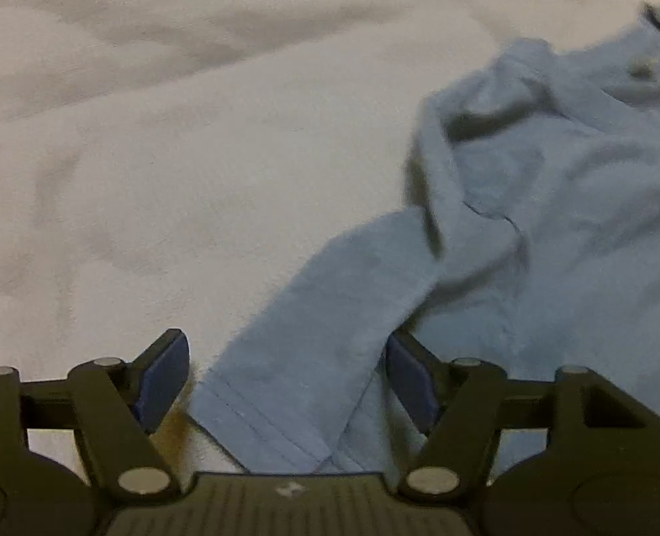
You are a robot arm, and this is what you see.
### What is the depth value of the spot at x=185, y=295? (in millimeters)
190

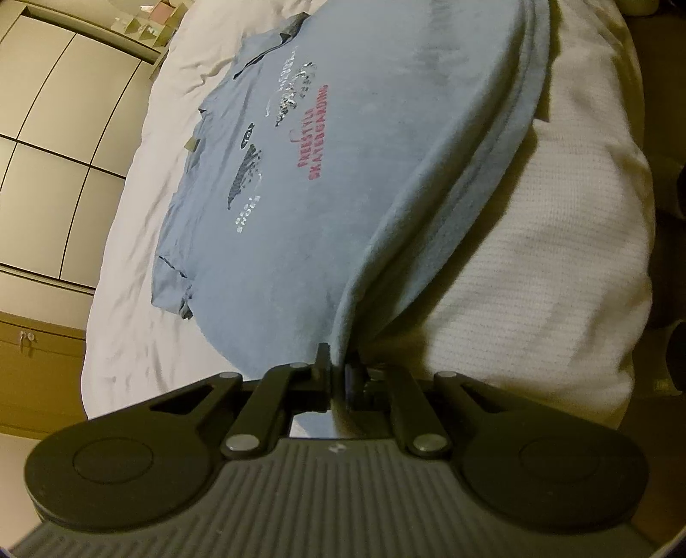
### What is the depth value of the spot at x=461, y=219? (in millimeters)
134

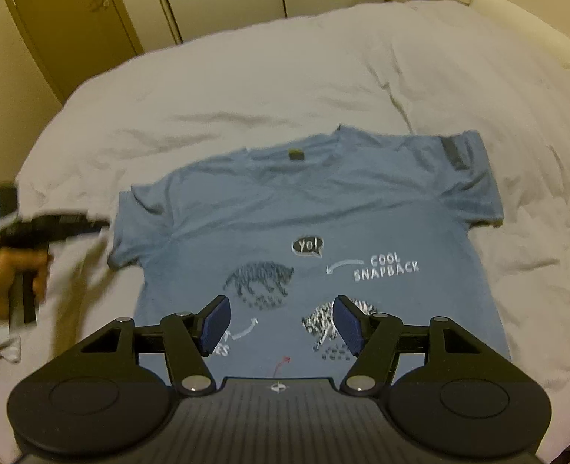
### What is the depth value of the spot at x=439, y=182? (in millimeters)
392

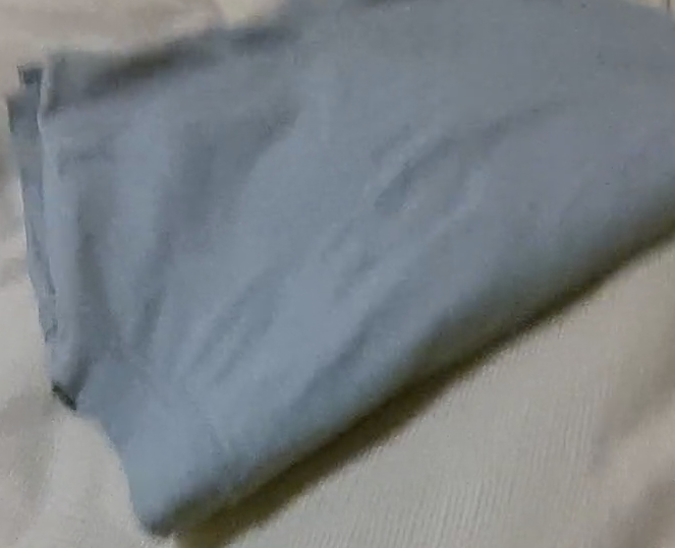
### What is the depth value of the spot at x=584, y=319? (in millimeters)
203

